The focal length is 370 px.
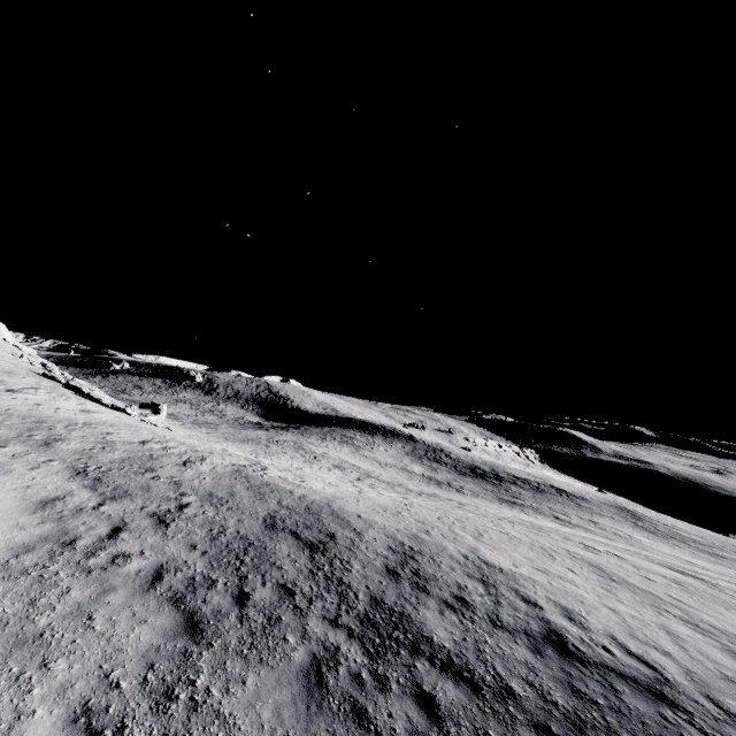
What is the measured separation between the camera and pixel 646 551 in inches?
1288

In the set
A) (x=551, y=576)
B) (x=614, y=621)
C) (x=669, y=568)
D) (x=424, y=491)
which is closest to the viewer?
(x=614, y=621)

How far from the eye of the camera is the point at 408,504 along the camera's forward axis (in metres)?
19.7

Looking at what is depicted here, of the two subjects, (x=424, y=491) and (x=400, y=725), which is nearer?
(x=400, y=725)

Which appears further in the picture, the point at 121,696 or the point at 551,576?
the point at 551,576

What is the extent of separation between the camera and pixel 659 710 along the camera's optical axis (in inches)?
276

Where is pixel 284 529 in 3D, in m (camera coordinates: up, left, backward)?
(-4.98, 2.57, -11.34)

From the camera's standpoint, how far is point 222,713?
212 inches

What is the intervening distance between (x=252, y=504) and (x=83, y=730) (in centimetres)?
797

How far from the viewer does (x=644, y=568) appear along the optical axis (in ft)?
54.4

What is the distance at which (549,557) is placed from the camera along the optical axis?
48.0ft

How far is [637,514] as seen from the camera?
5419cm

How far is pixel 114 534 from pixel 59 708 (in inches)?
182

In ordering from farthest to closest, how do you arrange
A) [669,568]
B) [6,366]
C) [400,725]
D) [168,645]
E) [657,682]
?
[6,366] → [669,568] → [657,682] → [168,645] → [400,725]

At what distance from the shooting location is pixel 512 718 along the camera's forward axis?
20.6 feet

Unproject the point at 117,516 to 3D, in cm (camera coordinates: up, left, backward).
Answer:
(-398, 668, -983)

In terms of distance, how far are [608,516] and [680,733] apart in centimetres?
5200

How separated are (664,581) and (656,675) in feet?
30.0

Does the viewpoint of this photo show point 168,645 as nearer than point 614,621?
Yes

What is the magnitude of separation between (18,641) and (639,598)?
53.0ft

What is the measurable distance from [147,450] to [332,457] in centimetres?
3268

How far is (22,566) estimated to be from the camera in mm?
7250

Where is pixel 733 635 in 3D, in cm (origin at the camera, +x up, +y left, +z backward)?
(-783, -1070, -1078)
